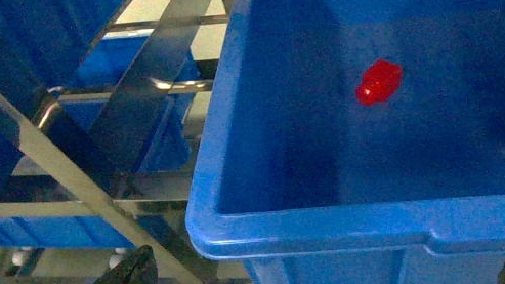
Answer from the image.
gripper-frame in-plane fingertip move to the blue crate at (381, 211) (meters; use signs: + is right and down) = (0.04, 0.05)
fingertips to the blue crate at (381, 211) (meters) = 0.10
